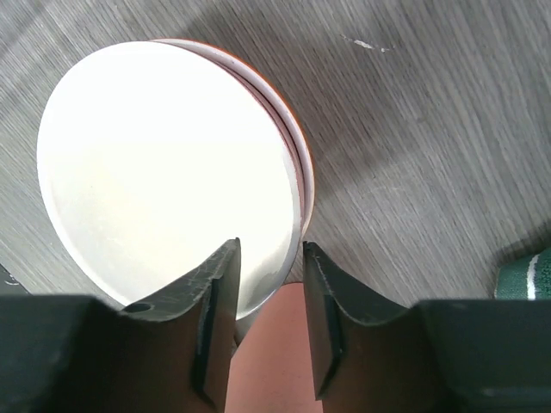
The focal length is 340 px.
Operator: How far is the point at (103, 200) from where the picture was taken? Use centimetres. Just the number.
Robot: 15.6
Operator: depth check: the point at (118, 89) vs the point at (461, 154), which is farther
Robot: point at (461, 154)
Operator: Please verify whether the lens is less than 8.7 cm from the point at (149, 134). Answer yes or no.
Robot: No
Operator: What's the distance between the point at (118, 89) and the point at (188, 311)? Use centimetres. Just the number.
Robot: 10.2
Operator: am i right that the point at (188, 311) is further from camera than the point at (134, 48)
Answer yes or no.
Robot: No
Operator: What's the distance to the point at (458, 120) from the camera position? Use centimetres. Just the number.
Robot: 16.4
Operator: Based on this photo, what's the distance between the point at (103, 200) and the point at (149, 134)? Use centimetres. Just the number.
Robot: 3.8
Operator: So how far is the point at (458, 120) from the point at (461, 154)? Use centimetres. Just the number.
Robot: 1.8
